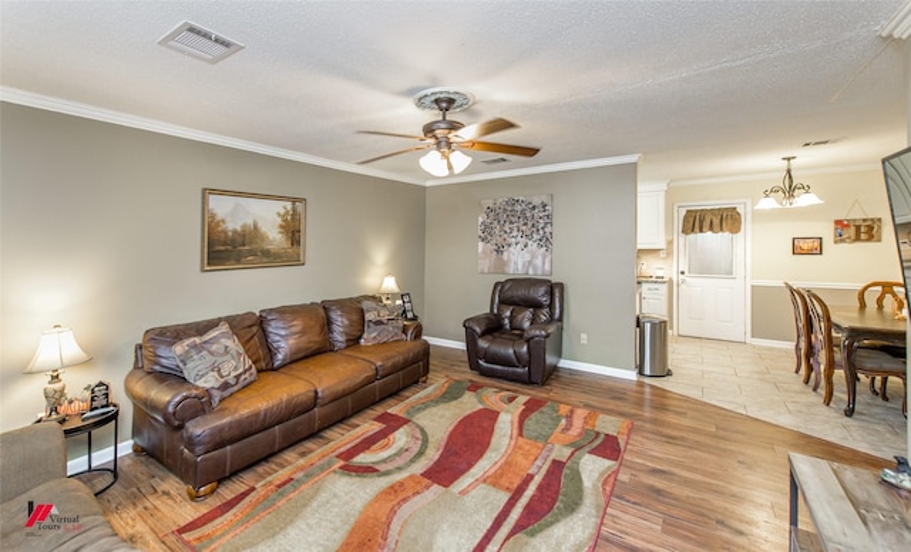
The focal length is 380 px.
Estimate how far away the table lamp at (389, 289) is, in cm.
493.0
